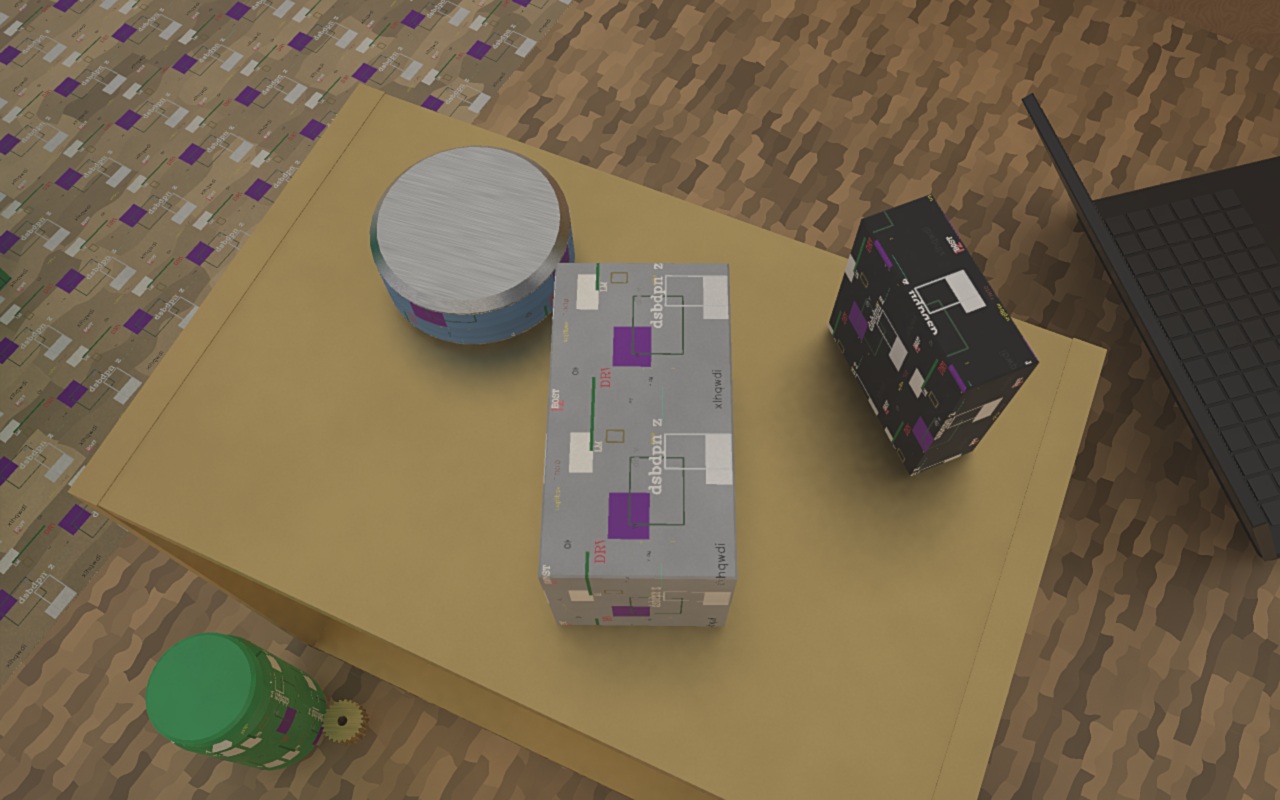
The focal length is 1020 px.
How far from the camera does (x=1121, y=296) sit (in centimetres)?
79.2

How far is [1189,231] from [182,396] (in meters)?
0.741

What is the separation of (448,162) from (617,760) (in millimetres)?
394

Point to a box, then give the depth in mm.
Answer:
(640, 447), 346 mm

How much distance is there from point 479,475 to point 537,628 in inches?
2.68

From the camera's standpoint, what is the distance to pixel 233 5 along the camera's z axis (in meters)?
2.106

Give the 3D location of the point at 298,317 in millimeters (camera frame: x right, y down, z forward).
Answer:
(-151, -36, 451)

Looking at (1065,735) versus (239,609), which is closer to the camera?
(1065,735)

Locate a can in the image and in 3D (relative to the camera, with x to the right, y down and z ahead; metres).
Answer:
(472,243), at (-0.070, -0.065, 0.424)

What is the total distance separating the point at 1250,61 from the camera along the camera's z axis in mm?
893

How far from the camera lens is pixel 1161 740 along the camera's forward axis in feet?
2.162

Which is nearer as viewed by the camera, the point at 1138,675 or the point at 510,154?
the point at 510,154

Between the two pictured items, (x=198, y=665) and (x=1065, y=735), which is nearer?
(x=198, y=665)

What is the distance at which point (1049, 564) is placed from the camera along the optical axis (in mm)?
709

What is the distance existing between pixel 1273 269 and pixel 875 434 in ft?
1.801

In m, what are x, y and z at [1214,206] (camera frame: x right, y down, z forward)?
(0.458, -0.154, 0.815)

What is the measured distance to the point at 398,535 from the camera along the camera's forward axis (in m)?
0.408

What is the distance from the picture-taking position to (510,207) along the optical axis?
0.431 m

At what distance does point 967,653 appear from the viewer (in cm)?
38.6
